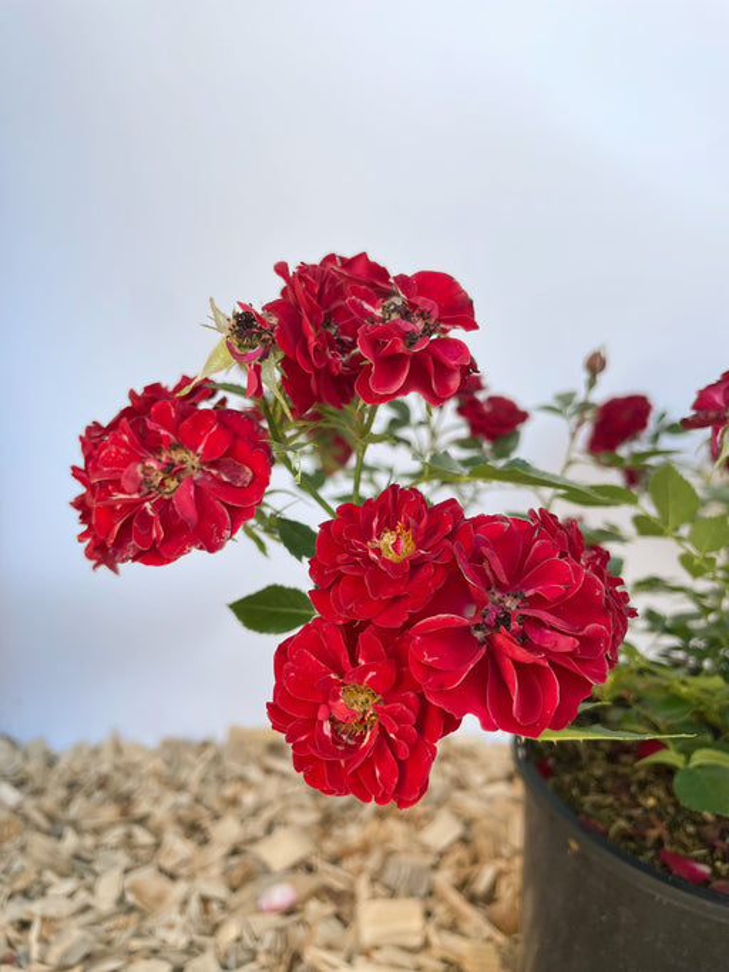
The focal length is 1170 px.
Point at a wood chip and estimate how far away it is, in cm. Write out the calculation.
Position in the image: (390, 922)
Edges: (358, 922), (425, 922)
Span in pixels = 425 - 358 = 67 px
Real span ≈ 2.7 cm
Distance from the camera = focal length × real span / span in pixels = 1170 × 2.7 / 67 = 47.1 cm
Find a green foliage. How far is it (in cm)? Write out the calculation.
Position in the image: (274, 609)
Edges: (234, 612), (312, 608)
Span in pixels = √((312 - 234)² + (612 - 608)²) = 78 px
Real span ≈ 2.2 cm
Distance from the camera = focal length × real span / span in pixels = 1170 × 2.2 / 78 = 33.0 cm
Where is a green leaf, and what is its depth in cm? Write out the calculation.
Position in the image: (533, 480)
Edges: (429, 463), (637, 500)
Span in pixels = √((637 - 429)² + (500 - 463)²) = 211 px
Real span ≈ 5.8 cm
Distance from the camera = focal length × real span / span in pixels = 1170 × 5.8 / 211 = 32.2 cm
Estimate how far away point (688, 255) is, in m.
0.567
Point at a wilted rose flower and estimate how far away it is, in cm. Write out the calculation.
Position in the image: (518, 625)
Edges: (481, 725), (561, 525)
Span in pixels = √((561 - 481)² + (725 - 525)²) = 215 px
Real span ≈ 5.0 cm
Distance from the camera = focal length × real span / span in pixels = 1170 × 5.0 / 215 = 27.2 cm
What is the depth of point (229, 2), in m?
0.528
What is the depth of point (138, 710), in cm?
63.7
